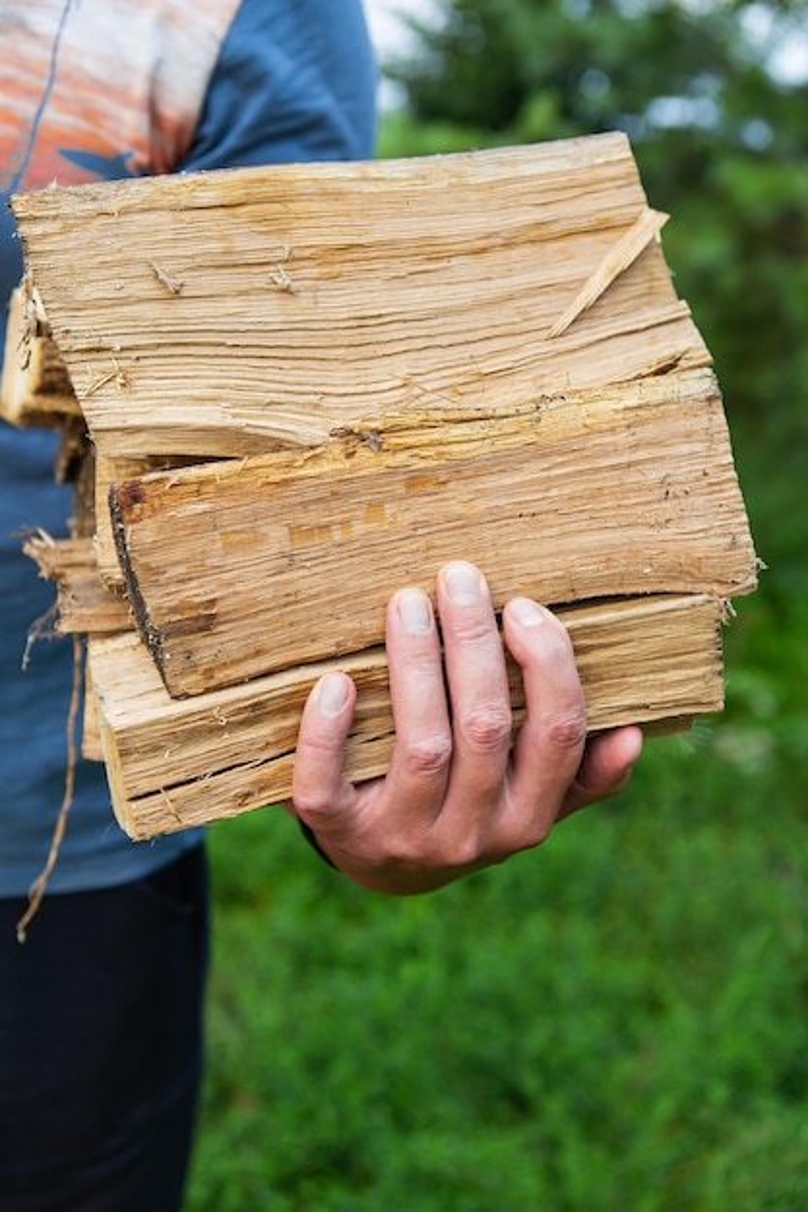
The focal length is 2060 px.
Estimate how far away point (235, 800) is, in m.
0.794
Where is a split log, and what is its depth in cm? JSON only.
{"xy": [378, 444], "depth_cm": 79.1}
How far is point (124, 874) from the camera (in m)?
0.942
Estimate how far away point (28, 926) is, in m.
0.926
